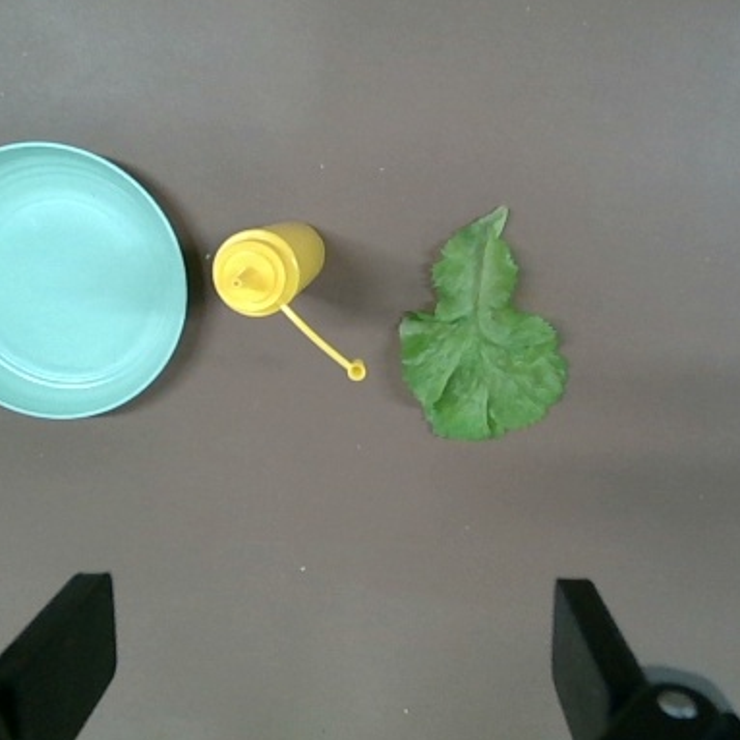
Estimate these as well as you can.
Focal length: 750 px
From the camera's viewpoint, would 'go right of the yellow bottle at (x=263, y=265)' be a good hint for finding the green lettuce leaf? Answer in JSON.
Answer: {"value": "yes"}
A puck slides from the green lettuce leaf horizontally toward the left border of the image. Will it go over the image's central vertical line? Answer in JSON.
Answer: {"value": "yes"}
